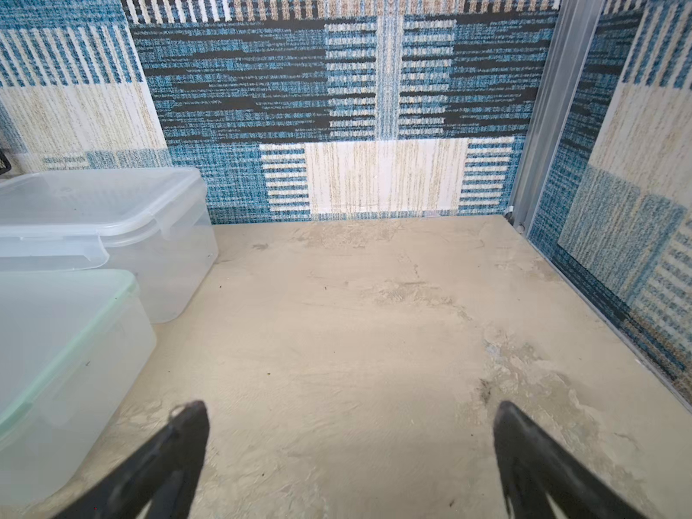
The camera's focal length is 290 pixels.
Seen from the camera, of the spot at 99,422 and the spot at 55,392 the further one is the spot at 99,422.
From the spot at 99,422 to the spot at 55,392 it is 4.9 centimeters.
The distance between the lens and the spot at 376,393 is 23.9 centimeters.
From the viewpoint of this photo, the spot at 4,61 is 41.4 centimeters away.
The distance from the camera to the spot at 539,72 is 41.1 centimeters.
In the comparison between the spot at 394,440 and the spot at 275,120, the closer to the camera is the spot at 394,440.
